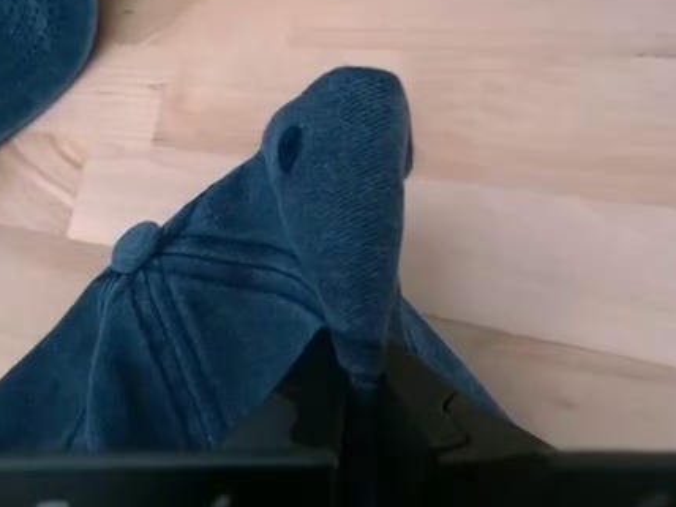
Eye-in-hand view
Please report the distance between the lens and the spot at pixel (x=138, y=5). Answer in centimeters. about 22.9cm
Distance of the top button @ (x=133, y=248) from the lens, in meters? about 0.139m
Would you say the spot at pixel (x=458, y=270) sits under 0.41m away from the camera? yes
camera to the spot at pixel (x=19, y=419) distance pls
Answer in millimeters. about 149mm
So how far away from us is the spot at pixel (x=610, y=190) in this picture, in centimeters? about 16.2cm
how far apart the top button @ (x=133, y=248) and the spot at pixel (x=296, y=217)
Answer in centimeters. about 6.0cm
